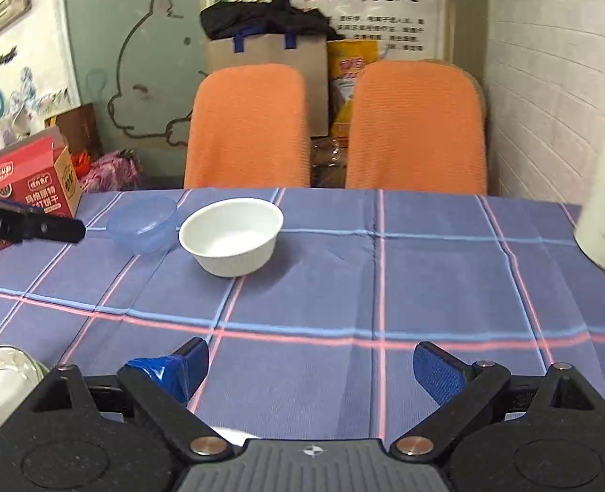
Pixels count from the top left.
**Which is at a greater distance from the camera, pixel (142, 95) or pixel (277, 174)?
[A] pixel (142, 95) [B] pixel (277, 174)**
[A] pixel (142, 95)

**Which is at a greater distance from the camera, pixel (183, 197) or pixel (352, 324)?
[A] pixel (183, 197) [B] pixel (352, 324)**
[A] pixel (183, 197)

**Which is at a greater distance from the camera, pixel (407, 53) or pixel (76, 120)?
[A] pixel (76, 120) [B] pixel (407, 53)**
[A] pixel (76, 120)

